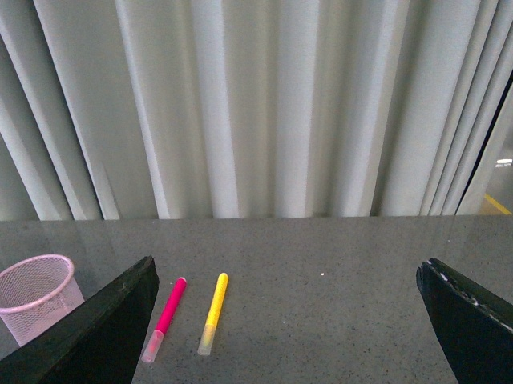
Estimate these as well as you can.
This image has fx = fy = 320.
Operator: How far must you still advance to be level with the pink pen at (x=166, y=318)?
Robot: 20.8 cm.
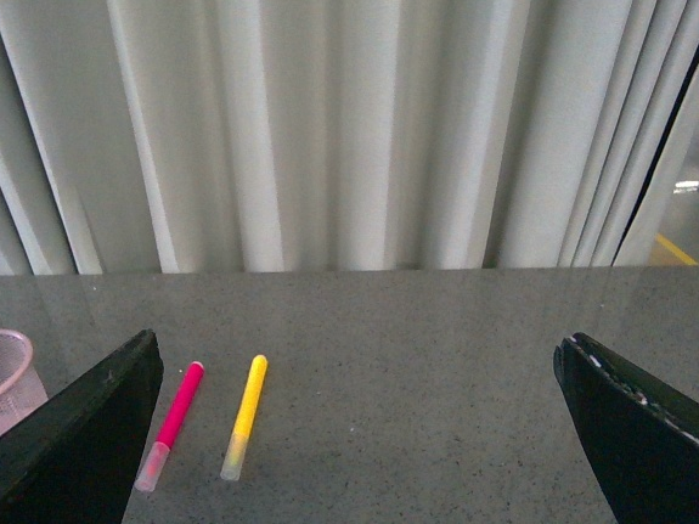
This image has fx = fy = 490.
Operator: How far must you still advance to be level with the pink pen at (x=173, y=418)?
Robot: 21.2 cm.
